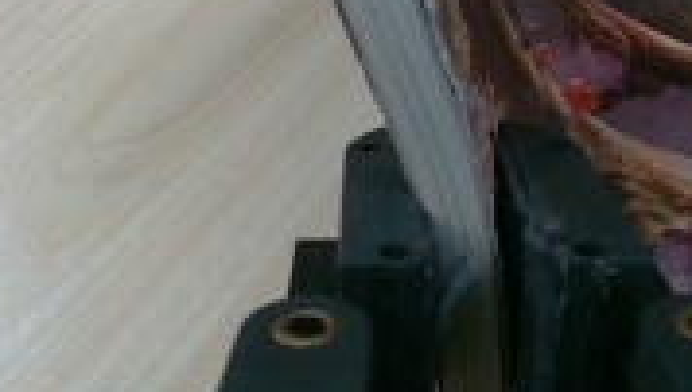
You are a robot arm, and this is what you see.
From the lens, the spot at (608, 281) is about 0.074 m away.
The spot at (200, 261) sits 0.197 m from the camera.
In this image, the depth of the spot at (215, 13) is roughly 0.255 m.
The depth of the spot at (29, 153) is 0.234 m.
